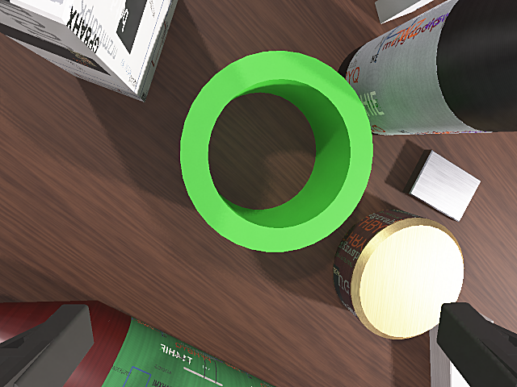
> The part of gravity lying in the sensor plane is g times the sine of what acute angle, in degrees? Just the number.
16
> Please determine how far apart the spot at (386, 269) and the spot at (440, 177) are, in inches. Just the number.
3.3
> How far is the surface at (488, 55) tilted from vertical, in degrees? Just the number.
30
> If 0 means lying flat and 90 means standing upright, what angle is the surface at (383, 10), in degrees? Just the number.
90
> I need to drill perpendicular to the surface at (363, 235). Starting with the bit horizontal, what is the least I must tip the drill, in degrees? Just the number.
0
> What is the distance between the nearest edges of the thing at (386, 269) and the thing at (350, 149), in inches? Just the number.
1.3
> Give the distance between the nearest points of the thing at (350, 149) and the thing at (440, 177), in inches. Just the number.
2.3
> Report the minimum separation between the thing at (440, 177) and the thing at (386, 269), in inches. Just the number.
0.4
